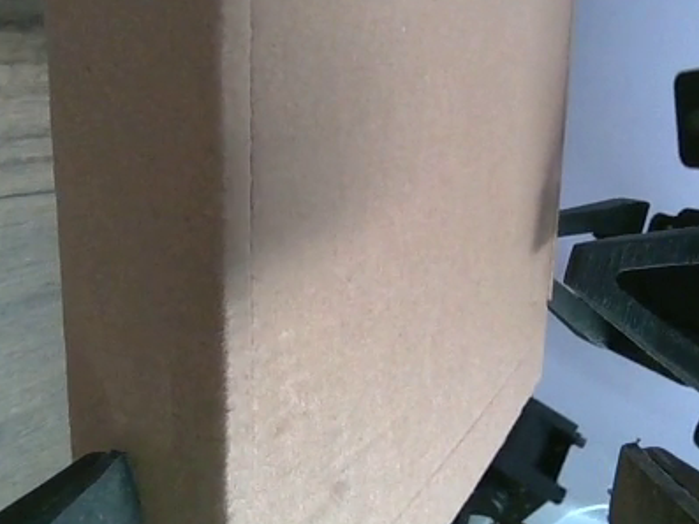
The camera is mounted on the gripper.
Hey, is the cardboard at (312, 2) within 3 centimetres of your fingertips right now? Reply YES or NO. NO
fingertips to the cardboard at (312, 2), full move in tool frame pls left: 0.9 centimetres, up: 6.1 centimetres and forward: 2.7 centimetres
